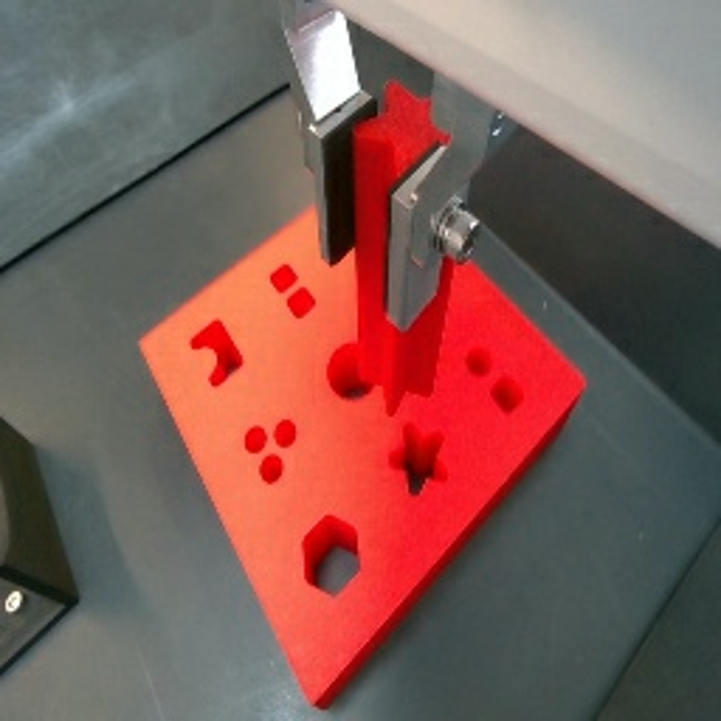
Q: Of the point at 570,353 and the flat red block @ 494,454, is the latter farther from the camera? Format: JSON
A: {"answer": false}
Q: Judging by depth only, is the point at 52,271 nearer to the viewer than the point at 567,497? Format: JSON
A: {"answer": false}
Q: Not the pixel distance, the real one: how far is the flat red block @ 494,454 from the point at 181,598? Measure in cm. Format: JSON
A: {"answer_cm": 22.1}
